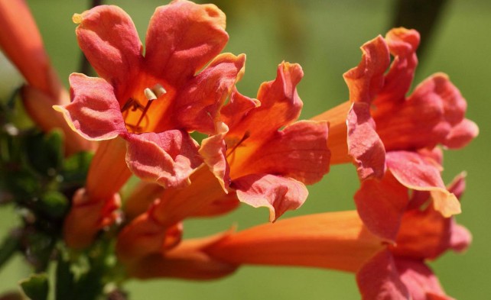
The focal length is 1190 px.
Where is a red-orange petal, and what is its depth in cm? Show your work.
Position in the image: (425, 117)
Edges: (377, 129), (466, 108)
Size in pixels = √((466 - 377)² + (129 - 108)²) = 91 px
Physical size ≈ 2.6 cm
Distance from the camera = focal length · physical size / size in pixels = 1190 · 2.6 / 91 = 34.0 cm
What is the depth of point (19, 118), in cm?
35.3
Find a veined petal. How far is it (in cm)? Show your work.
Position in the image: (291, 153)
Edges: (232, 171), (326, 143)
Size in pixels = √((326 - 232)² + (171 - 143)²) = 98 px
Physical size ≈ 2.4 cm
Distance from the camera = focal length · physical size / size in pixels = 1190 · 2.4 / 98 = 29.1 cm
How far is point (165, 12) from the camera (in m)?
0.284
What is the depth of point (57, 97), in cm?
35.6
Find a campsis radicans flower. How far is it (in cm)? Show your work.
Position in the image: (237, 168)
Edges: (118, 255), (324, 122)
Size in pixels = √((324 - 118)² + (255 - 122)²) = 245 px
Physical size ≈ 6.1 cm
Distance from the camera = focal length · physical size / size in pixels = 1190 · 6.1 / 245 = 29.6 cm
